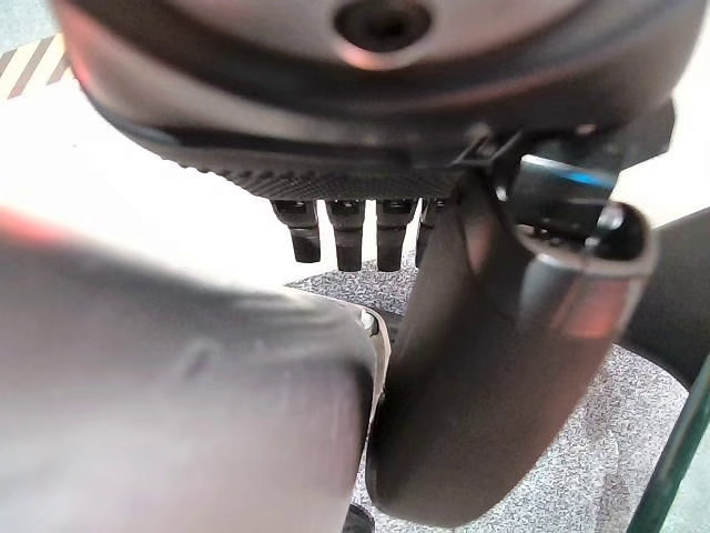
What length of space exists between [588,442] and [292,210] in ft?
2.134

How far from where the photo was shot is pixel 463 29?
43 millimetres

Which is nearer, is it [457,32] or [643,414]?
[457,32]

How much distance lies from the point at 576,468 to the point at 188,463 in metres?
0.682

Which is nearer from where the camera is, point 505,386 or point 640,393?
point 505,386

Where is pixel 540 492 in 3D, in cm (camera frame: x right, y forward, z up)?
(27.9, 55.4, -34.7)

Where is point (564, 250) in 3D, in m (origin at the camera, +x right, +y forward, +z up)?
(0.030, 0.053, 0.005)

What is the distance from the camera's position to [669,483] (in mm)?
166

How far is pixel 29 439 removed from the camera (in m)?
0.040

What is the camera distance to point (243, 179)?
76 mm

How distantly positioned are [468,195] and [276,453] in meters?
0.067

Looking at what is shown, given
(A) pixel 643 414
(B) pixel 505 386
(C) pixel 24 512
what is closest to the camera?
(C) pixel 24 512

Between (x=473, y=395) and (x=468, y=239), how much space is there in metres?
0.033

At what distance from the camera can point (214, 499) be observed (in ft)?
0.199

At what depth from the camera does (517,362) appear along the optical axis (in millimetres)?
62

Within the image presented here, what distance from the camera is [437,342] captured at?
7.2 cm

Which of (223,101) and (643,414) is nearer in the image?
(223,101)

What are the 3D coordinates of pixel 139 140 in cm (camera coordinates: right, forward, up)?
(-4.3, 6.2, 2.6)

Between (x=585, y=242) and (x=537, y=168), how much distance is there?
1.7 centimetres

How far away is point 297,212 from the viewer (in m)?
0.134

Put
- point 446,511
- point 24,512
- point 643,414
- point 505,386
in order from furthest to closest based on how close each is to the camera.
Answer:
point 643,414, point 446,511, point 505,386, point 24,512

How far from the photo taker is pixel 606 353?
6.3 centimetres

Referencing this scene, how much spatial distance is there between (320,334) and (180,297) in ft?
0.133
